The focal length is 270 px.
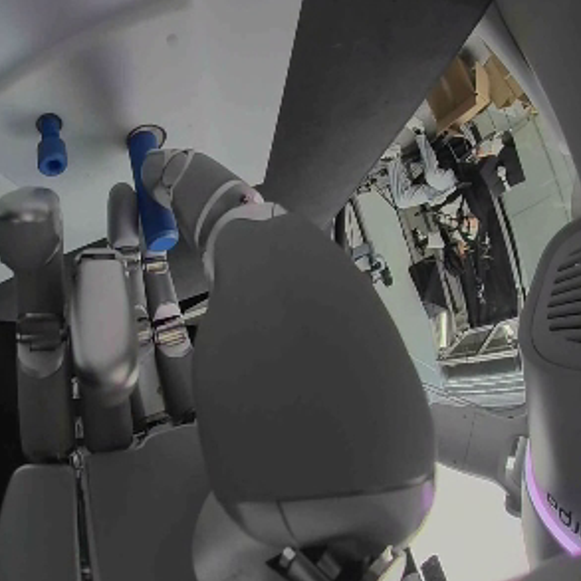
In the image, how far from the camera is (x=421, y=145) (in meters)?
2.092

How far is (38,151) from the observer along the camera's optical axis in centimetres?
6.6

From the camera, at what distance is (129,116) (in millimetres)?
97

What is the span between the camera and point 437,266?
2.777m

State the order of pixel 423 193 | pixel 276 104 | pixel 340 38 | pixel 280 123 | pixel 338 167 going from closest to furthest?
pixel 340 38 → pixel 276 104 → pixel 280 123 → pixel 338 167 → pixel 423 193

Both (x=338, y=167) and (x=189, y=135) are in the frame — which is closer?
(x=189, y=135)

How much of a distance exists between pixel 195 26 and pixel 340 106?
130mm

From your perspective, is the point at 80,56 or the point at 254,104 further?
the point at 254,104

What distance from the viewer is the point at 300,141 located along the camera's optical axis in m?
0.207

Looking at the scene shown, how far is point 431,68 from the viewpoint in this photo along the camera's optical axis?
0.172 metres

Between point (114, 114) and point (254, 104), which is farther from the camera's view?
point (254, 104)

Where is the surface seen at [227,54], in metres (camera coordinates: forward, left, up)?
(0.099, 0.024, 0.086)

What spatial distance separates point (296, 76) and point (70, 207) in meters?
0.162

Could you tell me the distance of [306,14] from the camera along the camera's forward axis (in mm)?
101

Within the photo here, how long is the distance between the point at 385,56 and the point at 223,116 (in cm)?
11.3

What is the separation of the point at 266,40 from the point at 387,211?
3.250 metres

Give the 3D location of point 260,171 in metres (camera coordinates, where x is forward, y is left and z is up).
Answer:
(0.216, 0.023, 0.081)

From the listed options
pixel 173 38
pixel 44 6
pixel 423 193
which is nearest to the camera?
pixel 44 6

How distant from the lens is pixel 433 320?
2.885m

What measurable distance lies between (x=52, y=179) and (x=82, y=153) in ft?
0.085

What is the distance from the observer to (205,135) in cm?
14.1

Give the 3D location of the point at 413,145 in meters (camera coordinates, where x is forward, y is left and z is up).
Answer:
(2.409, -1.270, 1.097)

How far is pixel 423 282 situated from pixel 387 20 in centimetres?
308.4
